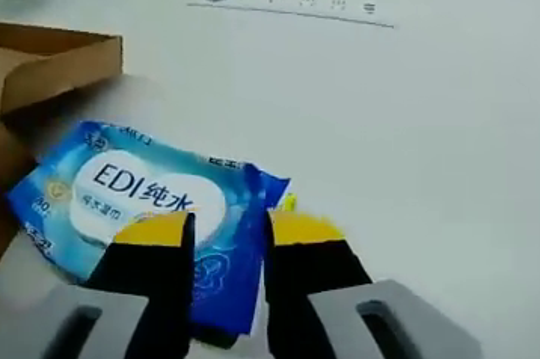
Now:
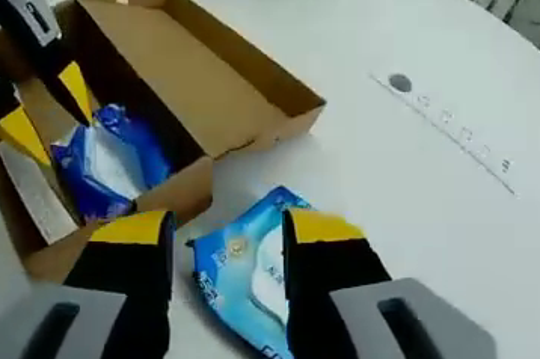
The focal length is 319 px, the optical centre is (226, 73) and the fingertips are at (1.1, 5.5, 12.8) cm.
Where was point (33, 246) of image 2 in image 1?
out of view
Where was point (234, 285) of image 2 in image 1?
[64, 229]
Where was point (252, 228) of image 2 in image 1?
[64, 168]
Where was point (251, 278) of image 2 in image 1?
[69, 212]
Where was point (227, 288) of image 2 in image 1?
[57, 234]
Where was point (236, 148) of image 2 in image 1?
[27, 107]
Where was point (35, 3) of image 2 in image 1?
out of view
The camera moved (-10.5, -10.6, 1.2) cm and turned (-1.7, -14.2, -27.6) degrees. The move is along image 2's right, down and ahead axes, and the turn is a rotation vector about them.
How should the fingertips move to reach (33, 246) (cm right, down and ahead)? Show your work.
In image 1: out of view, so can't triangulate
Depth by eye: about 16.8 cm
Right of the camera: about -13.5 cm
Down from the camera: about 12.1 cm
Offset = (right, down, depth) - fingertips = (-13.5, 12.1, 16.8) - (1.1, 5.5, 12.8) = (-14.6, 6.6, 4.0) cm
Would closing now pinch that exact spot? no
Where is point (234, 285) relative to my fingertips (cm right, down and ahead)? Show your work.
In image 1: (64, 229)
Lens distortion: too large to triangulate
Depth by eye: about 18.8 cm
Right of the camera: about 0.6 cm
Down from the camera: about 15.0 cm
Offset = (right, down, depth) - fingertips = (0.6, 15.0, 18.8) - (1.1, 5.5, 12.8) = (-0.5, 9.5, 6.0) cm
Would closing now pinch that exact spot? no
